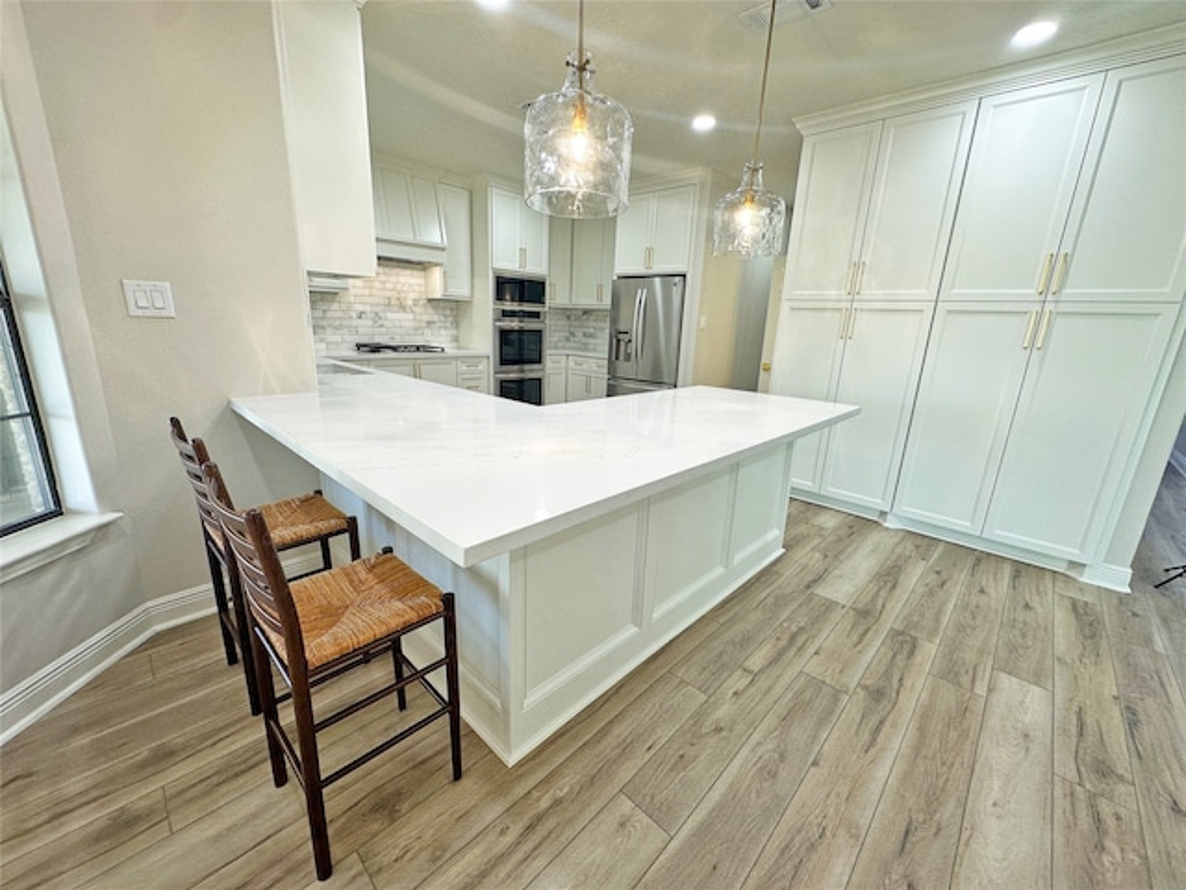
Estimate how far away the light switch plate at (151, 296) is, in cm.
162.5
